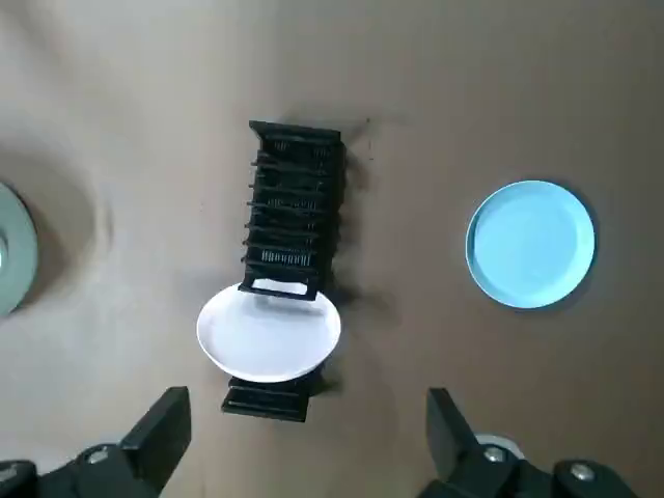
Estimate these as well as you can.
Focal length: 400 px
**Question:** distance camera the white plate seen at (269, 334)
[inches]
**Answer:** ~21.1in

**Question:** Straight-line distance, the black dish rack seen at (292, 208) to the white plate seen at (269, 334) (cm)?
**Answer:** ~17.6cm

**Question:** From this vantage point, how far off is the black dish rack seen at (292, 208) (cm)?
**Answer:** ~56.3cm

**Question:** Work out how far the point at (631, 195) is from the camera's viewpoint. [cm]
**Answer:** ~58.1cm

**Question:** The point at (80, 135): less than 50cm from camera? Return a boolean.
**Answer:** false

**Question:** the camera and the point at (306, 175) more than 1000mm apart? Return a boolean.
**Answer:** false

